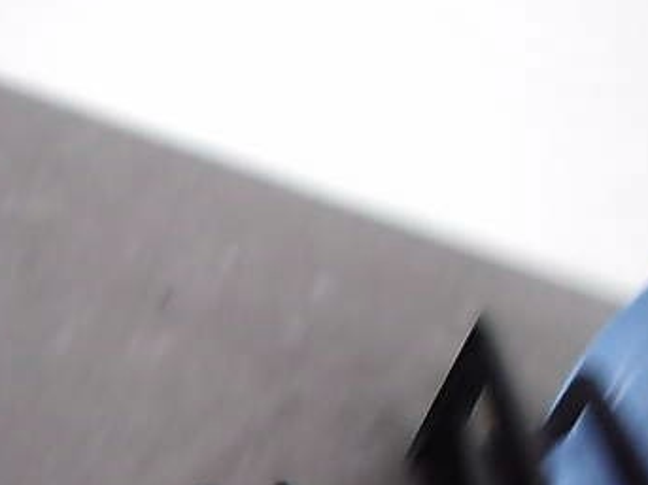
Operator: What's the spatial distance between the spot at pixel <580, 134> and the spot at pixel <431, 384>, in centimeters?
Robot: 32.5 cm
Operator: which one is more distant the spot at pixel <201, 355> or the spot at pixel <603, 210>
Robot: The spot at pixel <603, 210>
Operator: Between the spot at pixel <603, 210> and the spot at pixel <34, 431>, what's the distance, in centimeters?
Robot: 56.1 cm
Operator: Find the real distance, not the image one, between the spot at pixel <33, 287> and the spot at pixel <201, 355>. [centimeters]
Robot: 9.5 cm
